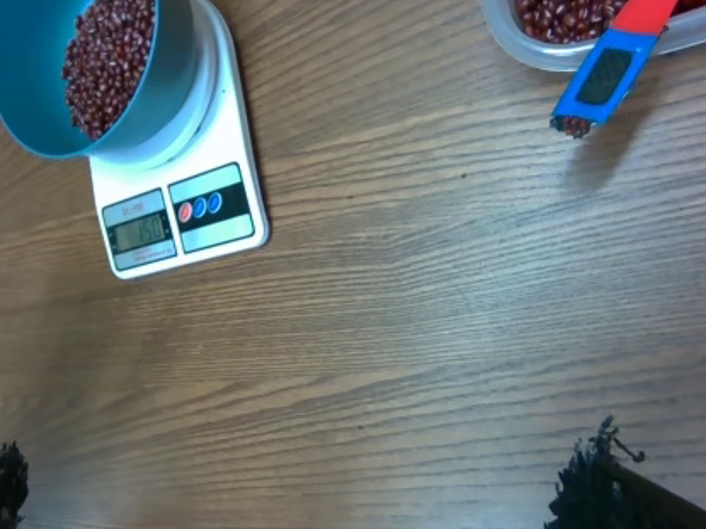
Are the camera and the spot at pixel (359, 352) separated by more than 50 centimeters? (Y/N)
N.
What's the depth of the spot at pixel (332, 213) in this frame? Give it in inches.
15 inches.
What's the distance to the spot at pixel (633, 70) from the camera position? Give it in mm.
240 millimeters.
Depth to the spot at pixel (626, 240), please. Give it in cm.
32 centimeters.
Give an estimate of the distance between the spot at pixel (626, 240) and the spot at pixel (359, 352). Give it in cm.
17 centimeters.
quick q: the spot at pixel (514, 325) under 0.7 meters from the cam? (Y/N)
Y.
